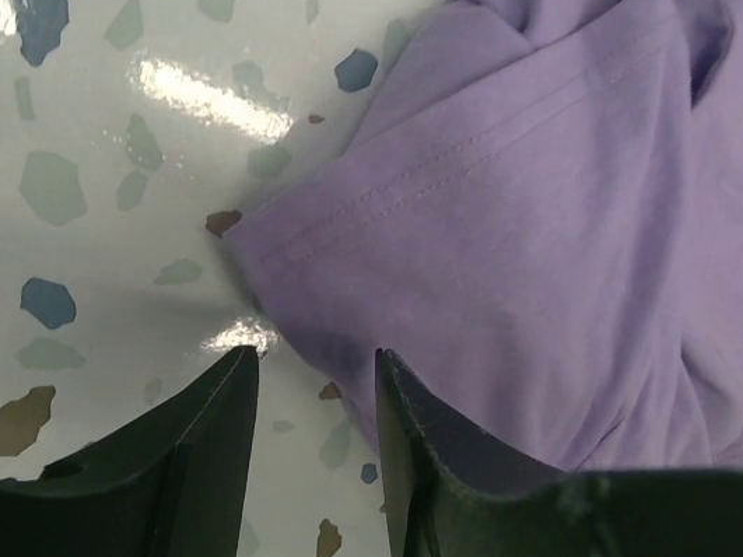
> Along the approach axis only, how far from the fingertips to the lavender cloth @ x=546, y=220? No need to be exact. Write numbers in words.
three centimetres
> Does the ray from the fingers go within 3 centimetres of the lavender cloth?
nope
